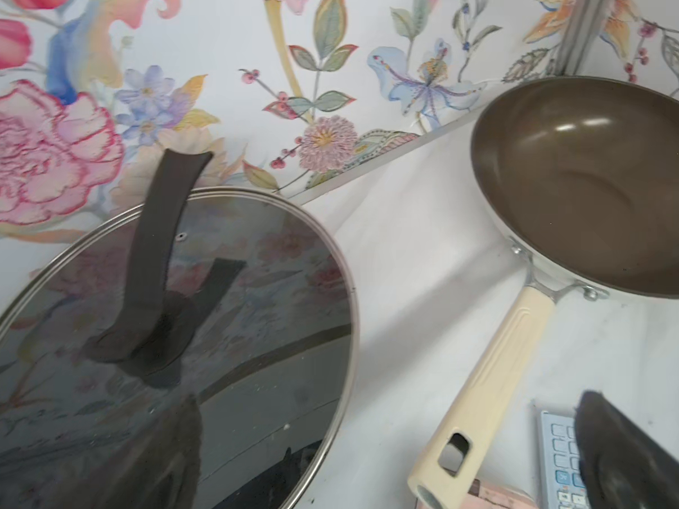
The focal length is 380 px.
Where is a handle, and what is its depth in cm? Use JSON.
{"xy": [469, 426], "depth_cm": 23.3}
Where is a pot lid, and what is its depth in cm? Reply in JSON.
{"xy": [180, 388], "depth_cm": 29.6}
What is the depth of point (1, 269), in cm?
38.7
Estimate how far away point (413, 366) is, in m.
0.376
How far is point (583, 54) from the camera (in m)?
0.671
